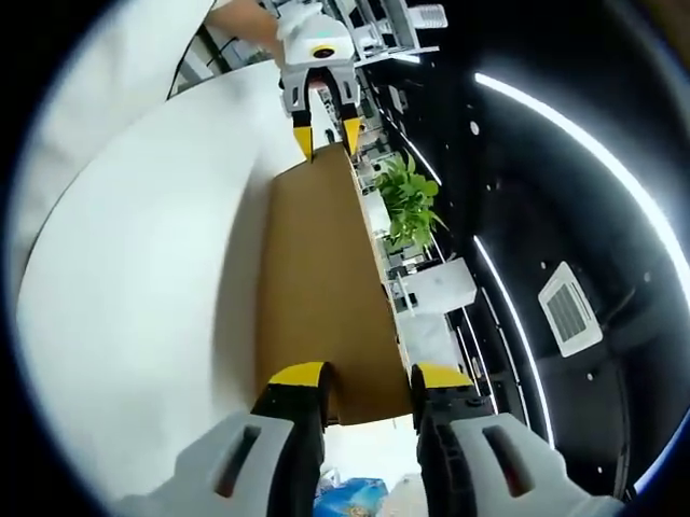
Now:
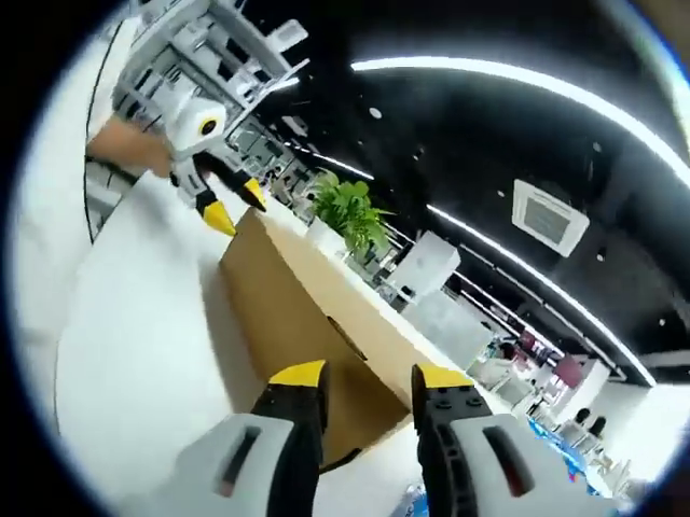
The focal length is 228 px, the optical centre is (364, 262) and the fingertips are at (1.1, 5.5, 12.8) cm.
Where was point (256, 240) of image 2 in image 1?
[333, 175]
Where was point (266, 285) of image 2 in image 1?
[314, 222]
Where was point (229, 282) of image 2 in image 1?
[272, 203]
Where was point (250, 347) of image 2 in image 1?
[260, 288]
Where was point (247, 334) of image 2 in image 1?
[264, 270]
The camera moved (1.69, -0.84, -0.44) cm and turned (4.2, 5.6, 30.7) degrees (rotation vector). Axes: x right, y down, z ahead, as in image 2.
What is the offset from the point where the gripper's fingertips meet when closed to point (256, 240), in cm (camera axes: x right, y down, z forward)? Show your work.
Match in image 1: (333, 175)
Lens distortion: too large to triangulate
Depth by eye ≈ 22.9 cm
Right of the camera ≈ -11.9 cm
Down from the camera ≈ -2.4 cm
Offset = (right, down, depth) − fingertips = (-11.9, -2.4, 22.9) − (1.1, 5.5, 12.8) = (-13.0, -7.9, 10.1) cm
Is that point where the fingertips would close? no
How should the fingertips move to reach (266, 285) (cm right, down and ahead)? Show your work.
Match in image 1: (314, 222)
Lens distortion: too large to triangulate
Depth by eye ≈ 19.3 cm
Right of the camera ≈ -8.9 cm
Down from the camera ≈ 2.1 cm
Offset = (right, down, depth) − fingertips = (-8.9, 2.1, 19.3) − (1.1, 5.5, 12.8) = (-10.0, -3.4, 6.5) cm
Is that point where the fingertips would close? no
